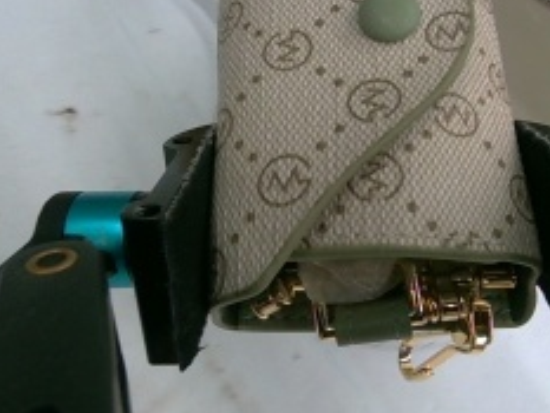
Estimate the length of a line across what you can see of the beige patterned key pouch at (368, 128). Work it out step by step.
Physical size ≈ 5.4 cm
Edges: (215, 128), (511, 128)
Apparent size = 511 - 215 = 296 px
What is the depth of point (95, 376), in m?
0.05
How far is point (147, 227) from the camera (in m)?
0.07
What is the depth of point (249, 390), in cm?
18.9
